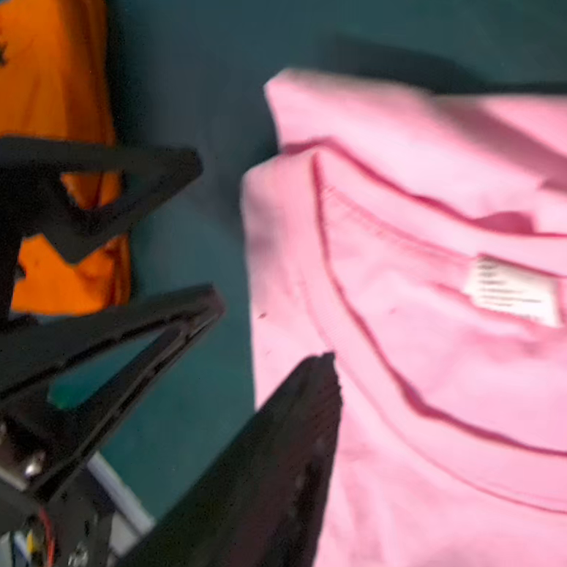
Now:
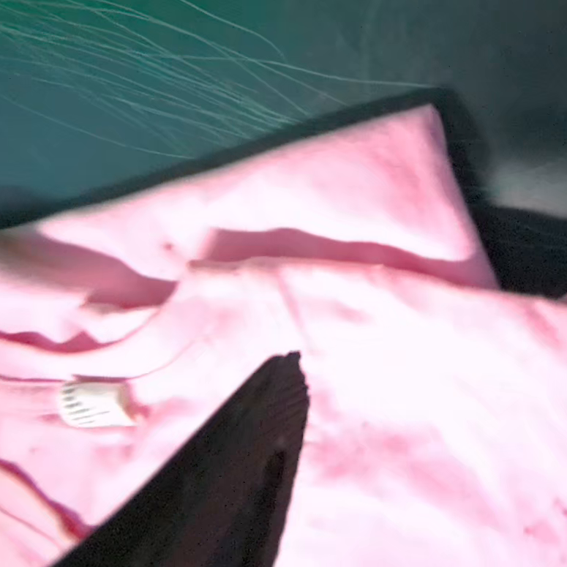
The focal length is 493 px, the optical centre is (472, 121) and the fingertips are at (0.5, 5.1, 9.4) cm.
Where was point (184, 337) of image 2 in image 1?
out of view
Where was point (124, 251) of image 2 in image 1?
out of view
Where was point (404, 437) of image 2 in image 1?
out of view
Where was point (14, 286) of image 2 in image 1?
[468, 148]
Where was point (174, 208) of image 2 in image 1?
out of view
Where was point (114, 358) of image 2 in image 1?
[559, 250]
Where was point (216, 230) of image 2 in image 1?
out of view
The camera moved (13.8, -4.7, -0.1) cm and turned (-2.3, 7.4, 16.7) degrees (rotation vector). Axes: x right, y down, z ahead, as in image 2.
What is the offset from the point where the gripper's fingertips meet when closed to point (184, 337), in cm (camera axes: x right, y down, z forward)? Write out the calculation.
Match in image 1: out of view, so can't triangulate
Depth by eye ~ 15.5 cm
Right of the camera ~ -9.1 cm
Down from the camera ~ 6.4 cm
From the fingertips = (right, down, depth) - fingertips = (-9.1, 6.4, 15.5) - (0.5, 5.1, 9.4) = (-9.6, 1.3, 6.1) cm
Between the fingers? no
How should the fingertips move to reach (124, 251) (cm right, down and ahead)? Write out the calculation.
Match in image 1: out of view, so can't triangulate
Depth by eye ~ 16.9 cm
Right of the camera ~ -12.0 cm
Down from the camera ~ 4.2 cm
From the fingertips = (right, down, depth) - fingertips = (-12.0, 4.2, 16.9) - (0.5, 5.1, 9.4) = (-12.5, -0.9, 7.5) cm
Between the fingers? no
